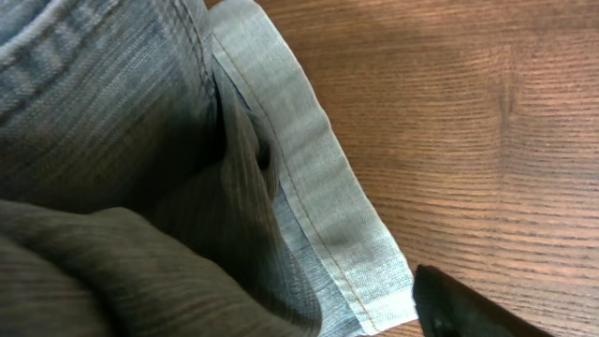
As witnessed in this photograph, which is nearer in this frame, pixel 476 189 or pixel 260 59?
pixel 476 189

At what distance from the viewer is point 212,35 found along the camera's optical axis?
6.49 inches

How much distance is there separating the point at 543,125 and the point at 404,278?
8.9cm

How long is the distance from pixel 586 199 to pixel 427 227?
0.06m

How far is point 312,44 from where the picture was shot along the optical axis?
6.29 inches

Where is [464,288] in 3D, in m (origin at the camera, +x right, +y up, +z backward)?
(0.041, -0.030, -0.074)

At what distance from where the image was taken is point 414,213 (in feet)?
0.47

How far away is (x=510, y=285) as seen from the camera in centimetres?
13.1

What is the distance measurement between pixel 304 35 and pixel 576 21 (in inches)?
4.58

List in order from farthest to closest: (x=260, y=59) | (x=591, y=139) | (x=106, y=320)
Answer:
(x=260, y=59) > (x=591, y=139) > (x=106, y=320)

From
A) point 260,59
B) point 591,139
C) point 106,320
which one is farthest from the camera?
point 260,59

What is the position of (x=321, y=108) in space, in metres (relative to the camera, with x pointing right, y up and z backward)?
(0.013, 0.030, -0.157)

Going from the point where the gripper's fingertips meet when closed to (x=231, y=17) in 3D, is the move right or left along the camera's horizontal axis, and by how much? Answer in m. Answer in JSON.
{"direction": "left", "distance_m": 0.035}

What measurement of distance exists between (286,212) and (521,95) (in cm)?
11.8

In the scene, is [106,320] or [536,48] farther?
[536,48]

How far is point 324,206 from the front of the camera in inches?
6.00

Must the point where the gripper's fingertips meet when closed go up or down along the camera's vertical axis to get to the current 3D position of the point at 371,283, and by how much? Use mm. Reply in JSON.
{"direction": "down", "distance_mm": 21}

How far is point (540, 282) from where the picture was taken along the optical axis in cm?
12.8

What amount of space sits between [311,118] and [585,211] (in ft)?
0.40

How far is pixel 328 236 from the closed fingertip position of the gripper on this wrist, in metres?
0.06

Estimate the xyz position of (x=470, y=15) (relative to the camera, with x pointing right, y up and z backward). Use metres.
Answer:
(0.078, 0.068, -0.135)

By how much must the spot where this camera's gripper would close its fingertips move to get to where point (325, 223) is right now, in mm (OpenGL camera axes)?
(14, 7, -57)

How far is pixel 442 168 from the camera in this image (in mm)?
140

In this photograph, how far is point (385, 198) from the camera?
0.15 meters

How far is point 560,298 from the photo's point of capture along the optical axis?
0.412 ft

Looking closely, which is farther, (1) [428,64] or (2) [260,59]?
(2) [260,59]

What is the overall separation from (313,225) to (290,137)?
46 millimetres
